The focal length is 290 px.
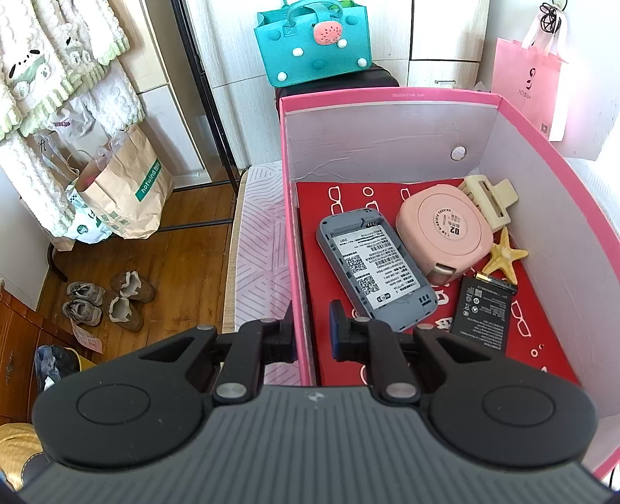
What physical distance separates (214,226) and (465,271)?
111.5cm

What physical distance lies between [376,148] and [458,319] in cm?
16.2

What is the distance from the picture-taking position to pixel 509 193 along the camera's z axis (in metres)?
0.225

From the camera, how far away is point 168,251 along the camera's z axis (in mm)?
1124

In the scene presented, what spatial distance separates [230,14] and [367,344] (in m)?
0.948

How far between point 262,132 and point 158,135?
472mm

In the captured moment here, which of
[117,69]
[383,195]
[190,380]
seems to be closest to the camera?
[190,380]

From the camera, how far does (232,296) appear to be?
0.217 metres

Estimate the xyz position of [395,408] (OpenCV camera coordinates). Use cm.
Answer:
(1.7, 3.6, 5.3)

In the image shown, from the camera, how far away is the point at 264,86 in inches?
34.35

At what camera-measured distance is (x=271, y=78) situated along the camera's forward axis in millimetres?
699

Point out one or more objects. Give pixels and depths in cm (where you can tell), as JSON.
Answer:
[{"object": "round pink case", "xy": [444, 229], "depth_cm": 20.4}, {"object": "starfish", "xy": [504, 256], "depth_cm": 21.5}, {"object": "black battery", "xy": [483, 306], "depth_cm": 19.4}, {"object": "pink box", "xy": [300, 233]}]

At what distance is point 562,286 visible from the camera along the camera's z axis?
0.557 ft

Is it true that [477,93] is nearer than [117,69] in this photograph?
Yes

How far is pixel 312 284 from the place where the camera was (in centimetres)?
19.7

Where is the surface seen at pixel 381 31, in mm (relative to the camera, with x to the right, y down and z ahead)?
(226, -716, 787)

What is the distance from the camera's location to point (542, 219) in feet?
0.627

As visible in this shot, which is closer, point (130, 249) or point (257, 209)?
point (257, 209)
